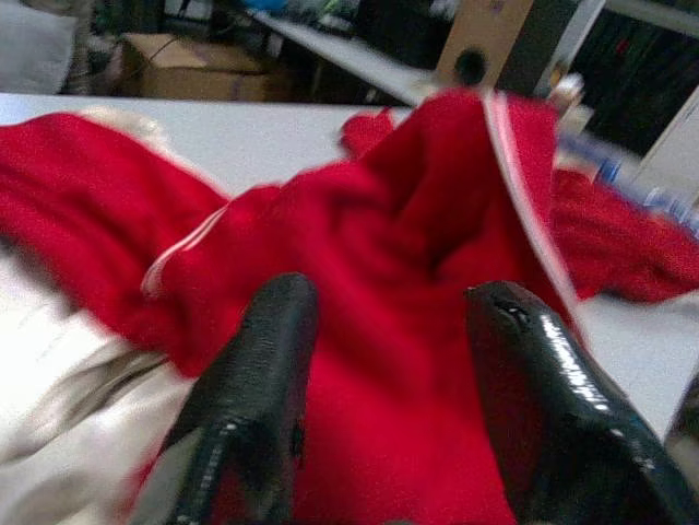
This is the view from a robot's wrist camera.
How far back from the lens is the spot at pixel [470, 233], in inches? The distance between the lens and the spot at pixel [470, 233] is 8.4 inches.
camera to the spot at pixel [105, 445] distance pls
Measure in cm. From the lens, the spot at pixel [105, 445] is about 16.0 centimeters away.
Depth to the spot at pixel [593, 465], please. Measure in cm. The range from the camera to the spot at pixel [593, 465] is 5.8 centimeters.
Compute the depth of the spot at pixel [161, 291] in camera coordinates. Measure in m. The camera is separated from the spot at pixel [161, 291] by 0.220 meters.
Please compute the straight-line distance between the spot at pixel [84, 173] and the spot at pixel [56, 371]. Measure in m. A string stretched from the spot at pixel [84, 173] to the spot at pixel [56, 371] would measure 0.142 meters.
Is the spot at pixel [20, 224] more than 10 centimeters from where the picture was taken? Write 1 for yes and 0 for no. 1
